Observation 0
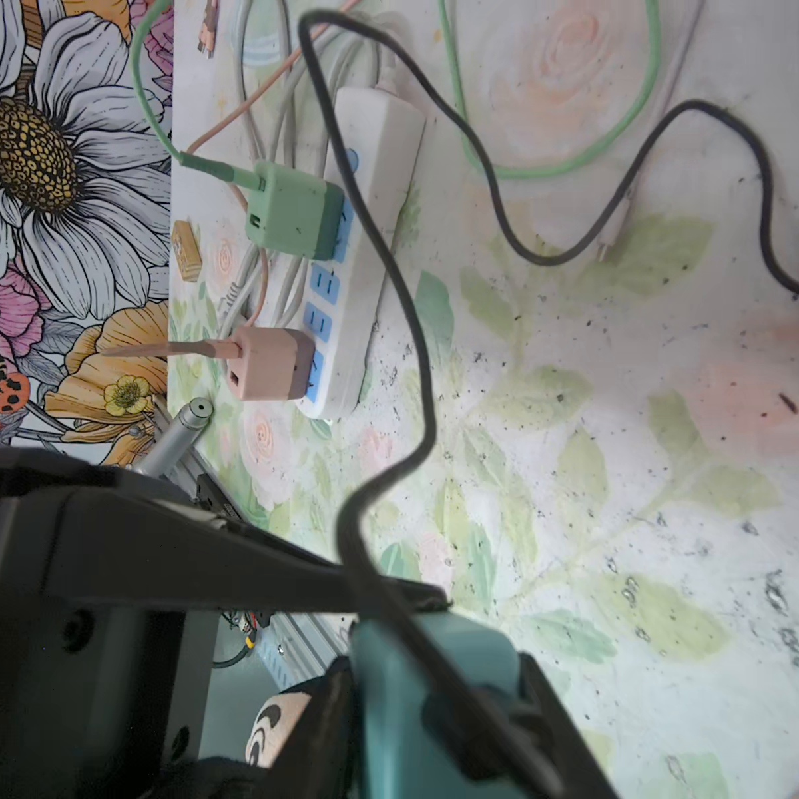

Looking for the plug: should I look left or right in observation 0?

left

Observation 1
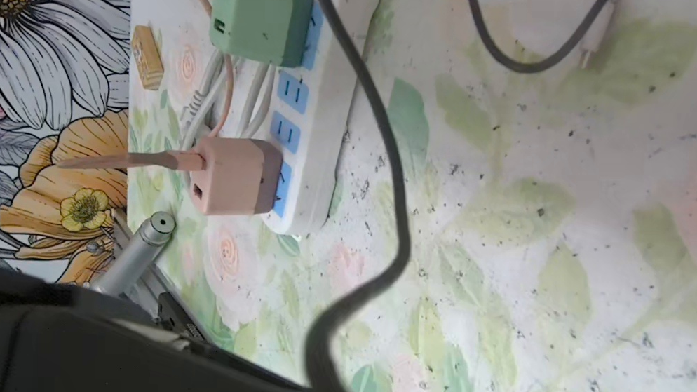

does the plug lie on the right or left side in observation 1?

left

